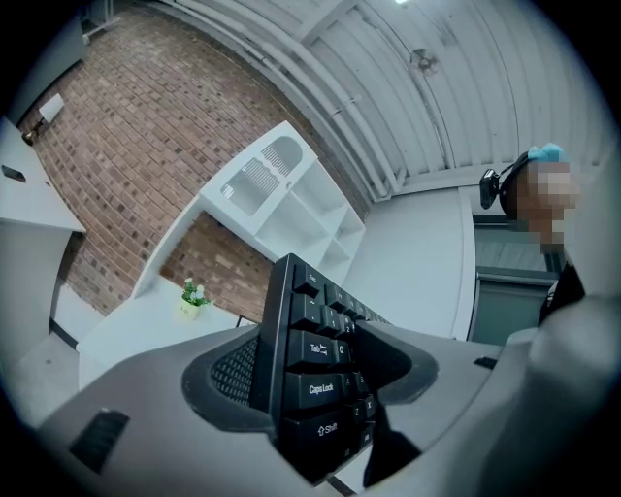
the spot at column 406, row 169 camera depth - 1444 mm
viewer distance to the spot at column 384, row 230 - 1487 mm
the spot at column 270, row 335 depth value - 85 mm
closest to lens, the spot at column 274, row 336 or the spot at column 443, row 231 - the spot at column 274, row 336
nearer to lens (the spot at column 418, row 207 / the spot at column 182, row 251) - the spot at column 182, row 251
